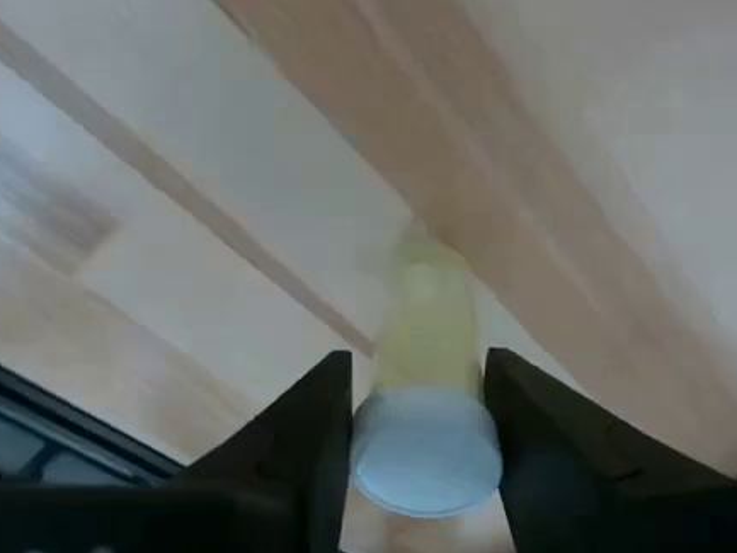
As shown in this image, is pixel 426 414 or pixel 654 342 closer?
pixel 426 414

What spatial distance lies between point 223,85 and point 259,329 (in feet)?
0.238

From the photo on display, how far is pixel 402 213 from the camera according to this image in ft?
0.438

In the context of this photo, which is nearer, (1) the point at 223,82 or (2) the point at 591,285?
(1) the point at 223,82

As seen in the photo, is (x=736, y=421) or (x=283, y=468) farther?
(x=736, y=421)

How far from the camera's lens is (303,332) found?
16.1 centimetres

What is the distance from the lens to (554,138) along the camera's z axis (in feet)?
0.392

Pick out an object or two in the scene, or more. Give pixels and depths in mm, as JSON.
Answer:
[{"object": "pale yellow bottle", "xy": [422, 339], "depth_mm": 103}]

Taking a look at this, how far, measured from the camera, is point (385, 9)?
0.105 m

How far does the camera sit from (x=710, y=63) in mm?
108

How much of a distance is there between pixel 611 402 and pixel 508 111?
4.16 inches

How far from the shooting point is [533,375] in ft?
0.298

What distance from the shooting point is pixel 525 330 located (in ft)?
0.512

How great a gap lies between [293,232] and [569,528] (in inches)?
3.69

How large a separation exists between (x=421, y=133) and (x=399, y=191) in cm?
1.5

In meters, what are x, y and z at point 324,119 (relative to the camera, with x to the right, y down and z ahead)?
(-0.010, -0.034, 0.119)

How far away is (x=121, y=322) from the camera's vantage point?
16.3cm

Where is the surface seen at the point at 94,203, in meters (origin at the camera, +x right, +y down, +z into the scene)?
(-0.069, -0.018, 0.136)
